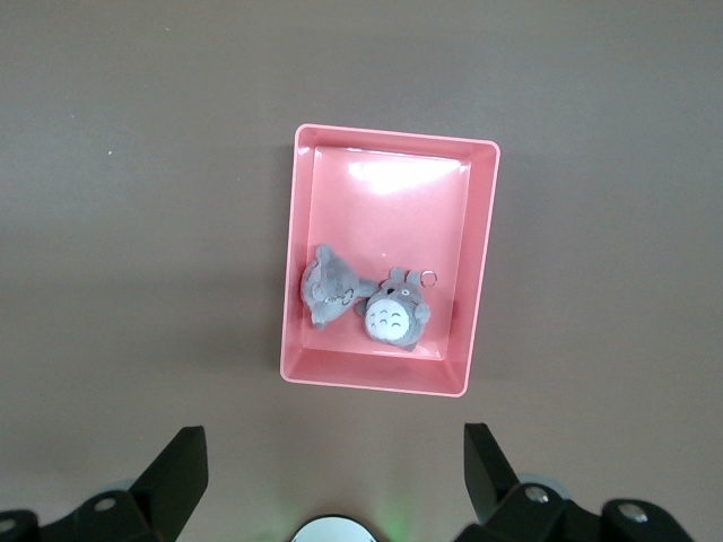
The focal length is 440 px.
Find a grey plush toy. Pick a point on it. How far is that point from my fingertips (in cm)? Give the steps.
Where the fingertips would meet: at (335, 431), depth ≈ 16.4 cm
Grey plush toy: at (332, 287), depth ≈ 56.5 cm
Ahead = object depth − fingertip depth = 56.5 − 16.4 = 40.1 cm
Right of the fingertips ≈ -3.0 cm
Down from the fingertips ≈ -4.1 cm
Total distance = √(ahead² + right² + down²) = √(40.1² + (-3.0)² + (-4.1)²) = 40.4 cm
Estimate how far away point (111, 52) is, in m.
0.592
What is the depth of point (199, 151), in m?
0.613
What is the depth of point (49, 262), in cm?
64.6
